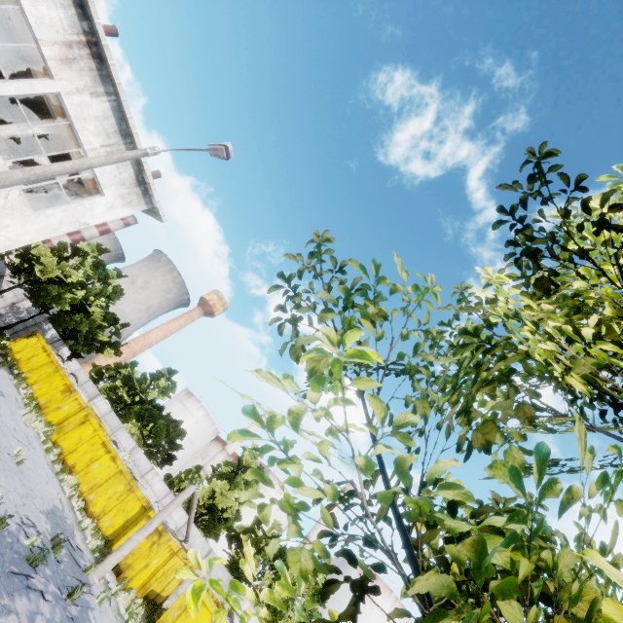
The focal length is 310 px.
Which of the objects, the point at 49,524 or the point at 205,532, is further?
the point at 205,532

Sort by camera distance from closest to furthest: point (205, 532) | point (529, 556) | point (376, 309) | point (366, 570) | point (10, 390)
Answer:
point (529, 556) → point (366, 570) → point (376, 309) → point (10, 390) → point (205, 532)

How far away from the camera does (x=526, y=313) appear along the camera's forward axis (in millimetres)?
2738

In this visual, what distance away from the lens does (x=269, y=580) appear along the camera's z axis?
2377 centimetres

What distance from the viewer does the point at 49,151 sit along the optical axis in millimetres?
23469

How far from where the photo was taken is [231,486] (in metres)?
28.4

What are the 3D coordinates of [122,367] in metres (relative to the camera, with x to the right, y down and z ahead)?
(-24.45, 7.23, 40.22)

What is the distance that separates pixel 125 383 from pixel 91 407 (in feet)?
18.4

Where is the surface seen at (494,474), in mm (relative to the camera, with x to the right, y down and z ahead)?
(659, 589, 1125)

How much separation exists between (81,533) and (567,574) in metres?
19.1

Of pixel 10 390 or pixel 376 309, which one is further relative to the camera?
pixel 10 390

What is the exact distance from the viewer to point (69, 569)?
36.7 feet

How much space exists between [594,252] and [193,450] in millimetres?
74928

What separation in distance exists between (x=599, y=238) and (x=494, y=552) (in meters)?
3.12

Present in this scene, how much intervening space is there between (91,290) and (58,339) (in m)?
9.05

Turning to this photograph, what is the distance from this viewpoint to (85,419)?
71.9ft

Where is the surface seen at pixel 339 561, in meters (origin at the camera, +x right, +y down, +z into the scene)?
(4.16, 37.42, 46.69)

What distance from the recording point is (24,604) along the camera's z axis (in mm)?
7793

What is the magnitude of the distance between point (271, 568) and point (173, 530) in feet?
43.7

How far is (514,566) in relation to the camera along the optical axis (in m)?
1.19

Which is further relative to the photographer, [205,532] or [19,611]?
[205,532]

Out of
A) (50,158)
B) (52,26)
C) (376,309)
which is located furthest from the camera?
(50,158)

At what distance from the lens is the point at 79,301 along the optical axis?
30.0 m
